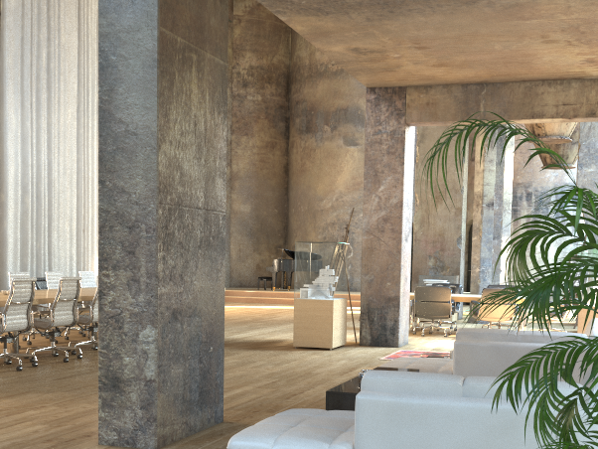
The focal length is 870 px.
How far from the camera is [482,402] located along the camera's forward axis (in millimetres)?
4125

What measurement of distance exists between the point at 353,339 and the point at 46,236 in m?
7.96

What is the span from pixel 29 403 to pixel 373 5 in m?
5.12

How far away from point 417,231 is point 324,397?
12295 mm

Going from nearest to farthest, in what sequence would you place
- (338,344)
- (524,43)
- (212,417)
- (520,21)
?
(212,417) < (520,21) < (524,43) < (338,344)

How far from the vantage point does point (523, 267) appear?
3297 mm

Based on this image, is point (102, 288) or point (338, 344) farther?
point (338, 344)

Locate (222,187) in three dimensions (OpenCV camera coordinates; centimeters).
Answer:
(-58, -28, 675)

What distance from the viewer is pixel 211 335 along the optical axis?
6.54m

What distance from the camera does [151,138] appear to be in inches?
228

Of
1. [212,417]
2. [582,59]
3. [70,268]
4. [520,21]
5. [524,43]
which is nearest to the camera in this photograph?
[212,417]

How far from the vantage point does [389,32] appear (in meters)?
10.1

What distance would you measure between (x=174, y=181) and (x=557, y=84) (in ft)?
26.3

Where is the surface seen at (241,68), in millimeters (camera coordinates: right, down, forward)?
(-1828, -4967, 29005)

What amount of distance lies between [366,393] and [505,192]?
19.6 metres

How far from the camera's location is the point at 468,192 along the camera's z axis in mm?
26973

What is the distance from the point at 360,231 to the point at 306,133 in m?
3.67

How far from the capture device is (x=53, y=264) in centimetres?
1897

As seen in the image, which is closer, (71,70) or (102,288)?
(102,288)

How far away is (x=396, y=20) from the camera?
9653mm

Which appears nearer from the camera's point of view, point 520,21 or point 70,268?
point 520,21

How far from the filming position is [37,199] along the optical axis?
61.1 feet

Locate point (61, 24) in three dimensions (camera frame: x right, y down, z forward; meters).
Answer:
(-5.11, -4.25, 19.57)
